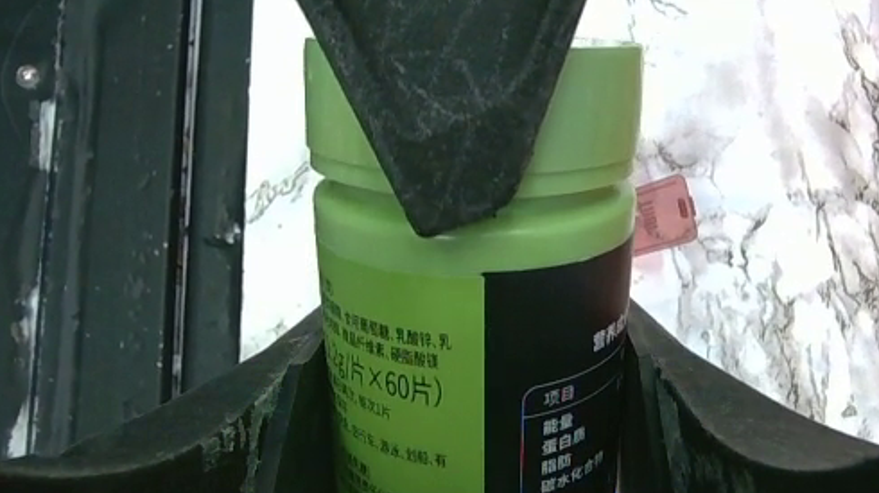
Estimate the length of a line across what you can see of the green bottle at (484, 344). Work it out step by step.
True size: about 4.4 cm
Opposite edges: (327, 344), (623, 344)
Apparent size = 623 - 327 = 296 px
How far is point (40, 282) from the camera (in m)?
0.33
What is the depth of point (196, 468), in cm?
6.9
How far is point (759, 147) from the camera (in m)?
0.33
